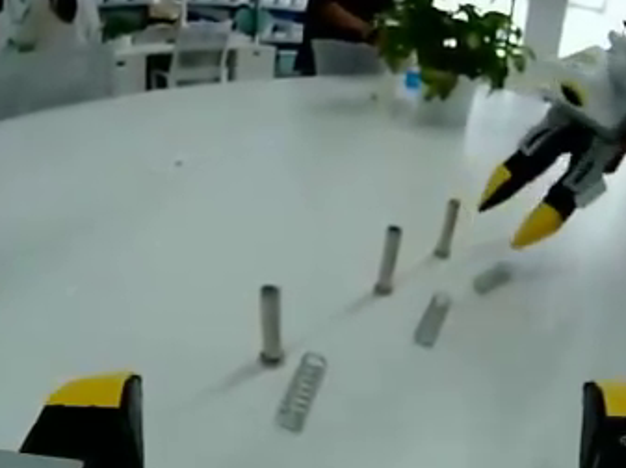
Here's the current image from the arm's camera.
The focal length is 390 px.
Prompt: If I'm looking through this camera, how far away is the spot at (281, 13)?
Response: 4326 millimetres

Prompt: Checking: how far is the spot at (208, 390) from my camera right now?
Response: 221 millimetres

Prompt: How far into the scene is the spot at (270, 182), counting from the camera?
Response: 499 millimetres

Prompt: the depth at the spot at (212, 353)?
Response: 248 millimetres

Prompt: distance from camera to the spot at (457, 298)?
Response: 312 millimetres

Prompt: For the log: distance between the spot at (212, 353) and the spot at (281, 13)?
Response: 4946 millimetres

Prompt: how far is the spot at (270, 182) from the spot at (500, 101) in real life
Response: 1267 millimetres

